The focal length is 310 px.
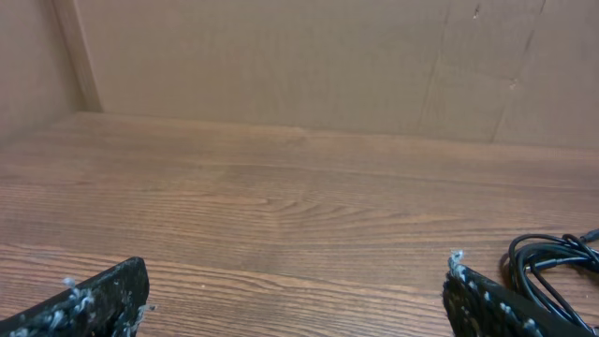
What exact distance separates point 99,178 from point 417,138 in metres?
0.550

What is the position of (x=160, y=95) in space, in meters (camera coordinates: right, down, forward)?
(-0.291, -0.151, 0.630)

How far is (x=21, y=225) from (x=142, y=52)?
0.378m

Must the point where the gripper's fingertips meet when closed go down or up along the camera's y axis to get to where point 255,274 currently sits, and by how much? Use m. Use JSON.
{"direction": "down", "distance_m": 0.071}

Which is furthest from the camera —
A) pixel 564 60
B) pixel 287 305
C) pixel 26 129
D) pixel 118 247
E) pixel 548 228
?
pixel 26 129

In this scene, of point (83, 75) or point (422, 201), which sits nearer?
point (422, 201)

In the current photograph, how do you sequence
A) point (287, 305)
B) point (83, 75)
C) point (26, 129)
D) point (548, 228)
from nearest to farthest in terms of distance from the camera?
point (287, 305) → point (548, 228) → point (26, 129) → point (83, 75)

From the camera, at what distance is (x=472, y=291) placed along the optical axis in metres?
0.081

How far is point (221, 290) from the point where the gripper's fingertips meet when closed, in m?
0.218

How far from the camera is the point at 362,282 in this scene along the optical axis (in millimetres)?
297

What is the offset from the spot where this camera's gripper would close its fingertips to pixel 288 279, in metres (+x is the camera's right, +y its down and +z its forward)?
(-0.011, 0.075, 0.203)

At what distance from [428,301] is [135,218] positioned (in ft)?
1.102

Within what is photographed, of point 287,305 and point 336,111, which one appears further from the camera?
point 336,111

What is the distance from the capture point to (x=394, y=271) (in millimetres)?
310

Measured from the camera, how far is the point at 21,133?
55.3cm

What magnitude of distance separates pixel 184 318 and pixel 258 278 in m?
0.073

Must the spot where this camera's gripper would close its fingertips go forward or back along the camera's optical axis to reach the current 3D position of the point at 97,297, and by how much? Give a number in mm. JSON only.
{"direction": "back", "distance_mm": 23}

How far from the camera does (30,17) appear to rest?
1.799ft

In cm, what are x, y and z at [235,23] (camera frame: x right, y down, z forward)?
(-11.7, -26.1, 54.5)

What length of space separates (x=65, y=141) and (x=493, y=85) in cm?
77.8

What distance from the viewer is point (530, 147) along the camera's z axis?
1.870ft

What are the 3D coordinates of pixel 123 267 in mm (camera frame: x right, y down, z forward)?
(-49, 27, 83)

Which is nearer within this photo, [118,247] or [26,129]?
[118,247]

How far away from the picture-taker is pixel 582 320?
0.824 ft

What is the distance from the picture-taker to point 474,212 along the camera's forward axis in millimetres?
396

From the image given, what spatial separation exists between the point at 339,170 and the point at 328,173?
20 mm

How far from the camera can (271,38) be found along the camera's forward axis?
1.805ft
